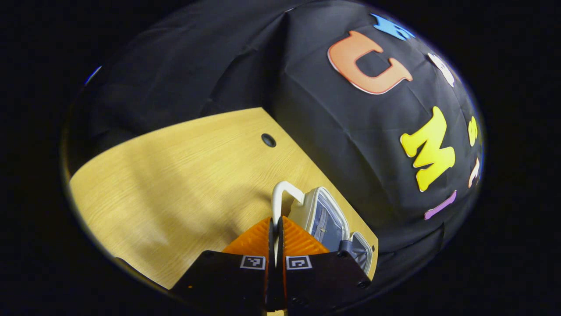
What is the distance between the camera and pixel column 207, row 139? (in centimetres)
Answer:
Its depth is about 23.7 centimetres.
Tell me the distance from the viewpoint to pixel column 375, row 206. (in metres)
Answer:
Somewhere near 0.516 metres.
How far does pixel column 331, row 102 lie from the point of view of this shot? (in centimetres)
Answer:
Estimated at 40.4 centimetres.
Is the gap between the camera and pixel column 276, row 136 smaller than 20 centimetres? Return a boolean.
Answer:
False
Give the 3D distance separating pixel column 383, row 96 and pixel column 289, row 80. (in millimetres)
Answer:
Somewhere around 333 millimetres.
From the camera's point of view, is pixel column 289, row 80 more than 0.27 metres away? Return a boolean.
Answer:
True
